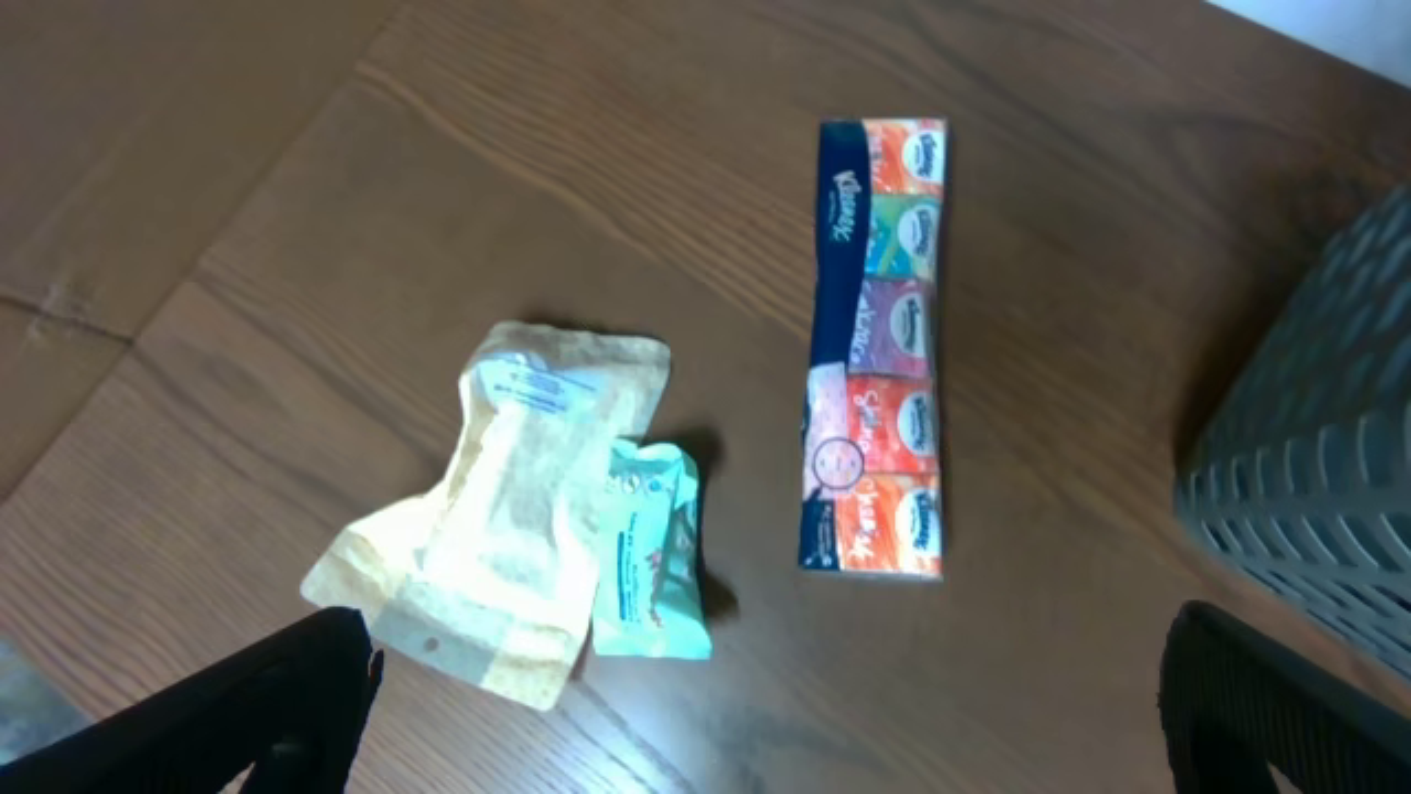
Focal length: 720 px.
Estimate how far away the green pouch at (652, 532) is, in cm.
40.5
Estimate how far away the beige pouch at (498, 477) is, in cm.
41.9
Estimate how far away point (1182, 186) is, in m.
0.459
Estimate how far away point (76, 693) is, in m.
0.461
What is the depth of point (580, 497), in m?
0.437
